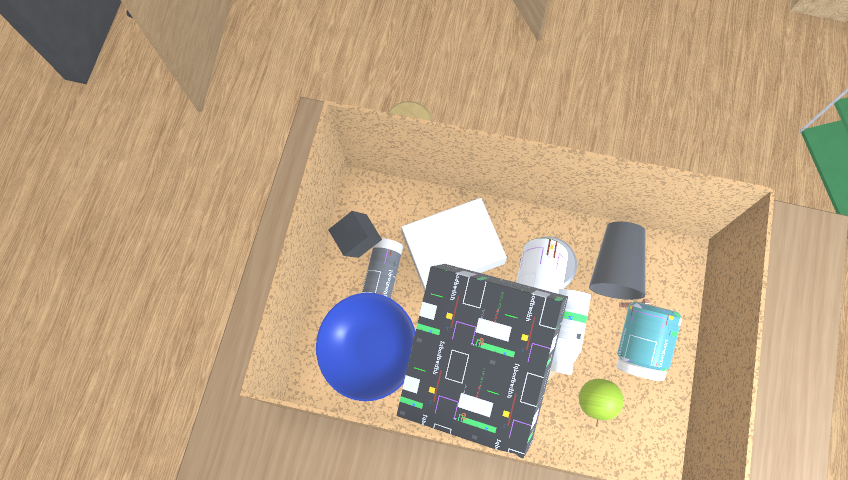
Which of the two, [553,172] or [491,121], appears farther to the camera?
[491,121]

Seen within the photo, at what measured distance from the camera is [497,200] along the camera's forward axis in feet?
3.79

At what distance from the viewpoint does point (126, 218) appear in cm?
215.6

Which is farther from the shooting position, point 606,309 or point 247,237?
point 247,237

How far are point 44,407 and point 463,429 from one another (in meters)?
1.61

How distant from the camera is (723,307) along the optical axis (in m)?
1.00

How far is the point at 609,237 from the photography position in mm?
1072

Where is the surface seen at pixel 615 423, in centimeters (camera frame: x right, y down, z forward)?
(28.1, 26.9, 105.2)

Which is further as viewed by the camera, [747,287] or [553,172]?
[553,172]

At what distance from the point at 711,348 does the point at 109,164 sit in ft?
6.10

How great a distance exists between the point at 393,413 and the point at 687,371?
443 millimetres

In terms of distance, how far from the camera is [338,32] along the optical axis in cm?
232.8

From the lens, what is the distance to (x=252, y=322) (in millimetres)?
1106

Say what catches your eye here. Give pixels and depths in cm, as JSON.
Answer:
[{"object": "bottle", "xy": [571, 331], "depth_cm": 93.7}, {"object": "bowl", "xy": [365, 346], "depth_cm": 105.1}]

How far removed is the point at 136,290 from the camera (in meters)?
2.09

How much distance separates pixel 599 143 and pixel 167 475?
5.148 feet

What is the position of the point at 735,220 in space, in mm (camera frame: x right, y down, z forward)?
(447, -28, 1029)

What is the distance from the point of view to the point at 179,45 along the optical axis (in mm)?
2023
